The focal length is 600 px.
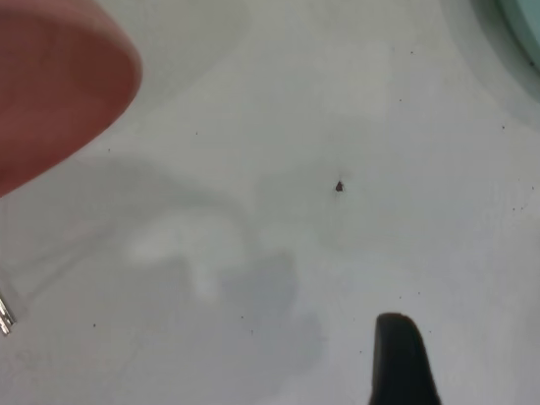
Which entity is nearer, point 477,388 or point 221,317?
point 221,317

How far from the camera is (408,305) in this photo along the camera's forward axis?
28.0 centimetres

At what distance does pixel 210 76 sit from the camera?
24.7cm

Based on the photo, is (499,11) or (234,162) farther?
(499,11)

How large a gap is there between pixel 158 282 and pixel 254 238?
4.3cm

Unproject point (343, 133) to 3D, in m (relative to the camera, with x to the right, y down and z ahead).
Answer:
(0.033, -0.031, 0.268)

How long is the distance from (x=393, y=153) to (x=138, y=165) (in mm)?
115

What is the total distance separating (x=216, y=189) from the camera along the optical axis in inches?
9.74

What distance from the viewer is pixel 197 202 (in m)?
0.24

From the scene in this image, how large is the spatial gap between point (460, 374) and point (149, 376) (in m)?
0.15

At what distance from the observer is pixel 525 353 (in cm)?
30.6

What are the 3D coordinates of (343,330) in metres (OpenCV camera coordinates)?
(0.033, 0.058, 0.267)

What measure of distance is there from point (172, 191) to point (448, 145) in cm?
13.5

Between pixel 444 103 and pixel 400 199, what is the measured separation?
52mm

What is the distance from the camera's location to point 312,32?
0.862 ft

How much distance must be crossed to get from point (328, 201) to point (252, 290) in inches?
2.04

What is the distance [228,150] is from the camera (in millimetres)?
249

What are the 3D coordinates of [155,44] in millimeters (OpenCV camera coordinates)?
(-44, -61, 240)

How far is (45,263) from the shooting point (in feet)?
0.74

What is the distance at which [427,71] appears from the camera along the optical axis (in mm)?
284
